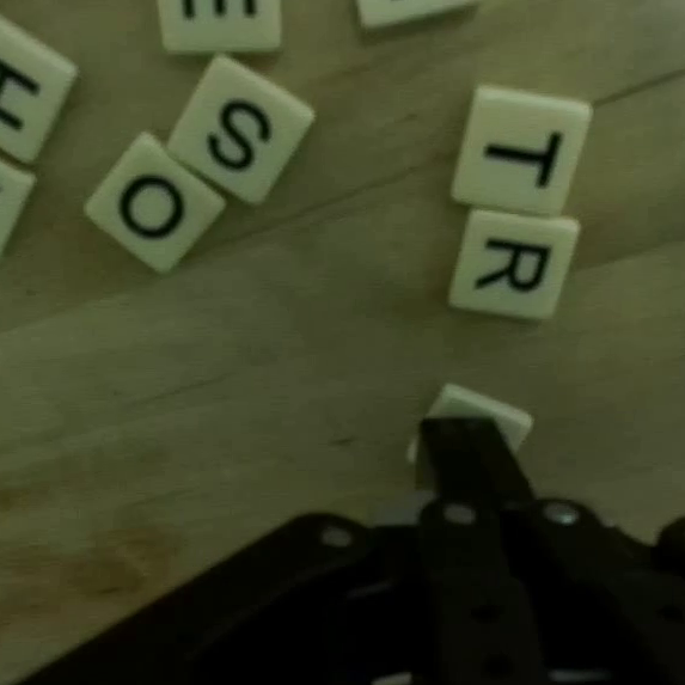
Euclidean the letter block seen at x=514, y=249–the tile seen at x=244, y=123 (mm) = 50
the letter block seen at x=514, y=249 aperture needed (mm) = 19
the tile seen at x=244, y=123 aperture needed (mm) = 19
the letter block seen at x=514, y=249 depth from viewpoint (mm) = 150
